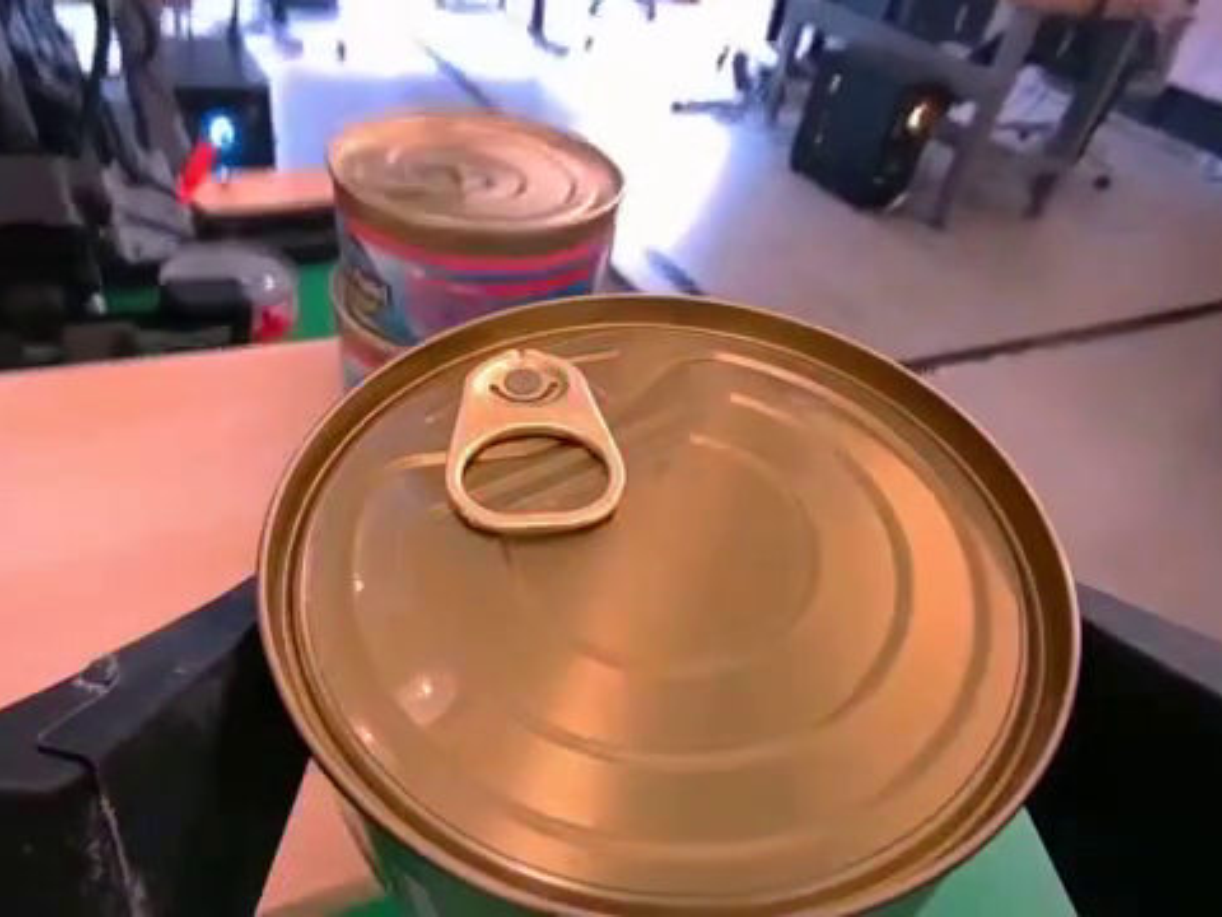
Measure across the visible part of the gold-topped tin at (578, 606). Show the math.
Real size ≈ 8.3 cm
Edge pixels: (260, 606), (1078, 606)
Apparent size = 1078 - 260 = 818 px
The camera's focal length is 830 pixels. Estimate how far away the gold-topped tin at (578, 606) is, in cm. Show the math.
Distance from the camera = focal length × real size / apparent size = 830 × 8.3 / 818 = 8.4 cm
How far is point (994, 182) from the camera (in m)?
3.678
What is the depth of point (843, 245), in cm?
295.4
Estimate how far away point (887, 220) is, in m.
3.192
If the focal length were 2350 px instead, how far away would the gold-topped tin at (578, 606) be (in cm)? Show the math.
Distance from the camera = focal length × real size / apparent size = 2350 × 8.3 / 818 = 23.8 cm
